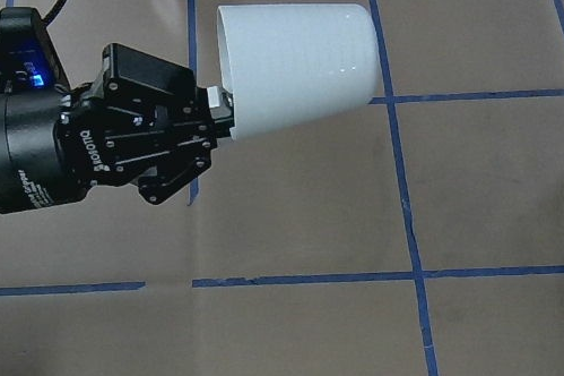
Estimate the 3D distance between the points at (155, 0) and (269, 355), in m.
0.519
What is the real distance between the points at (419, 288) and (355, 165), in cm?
17.2
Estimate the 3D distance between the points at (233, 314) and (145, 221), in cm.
15.5
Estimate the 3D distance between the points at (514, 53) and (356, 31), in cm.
66.6
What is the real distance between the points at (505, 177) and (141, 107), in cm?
59.1
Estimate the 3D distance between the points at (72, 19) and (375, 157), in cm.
44.1
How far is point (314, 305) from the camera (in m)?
0.865
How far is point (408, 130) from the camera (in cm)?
95.0
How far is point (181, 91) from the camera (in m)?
0.462
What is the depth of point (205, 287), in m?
0.879
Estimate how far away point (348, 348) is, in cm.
84.1
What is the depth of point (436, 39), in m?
1.001
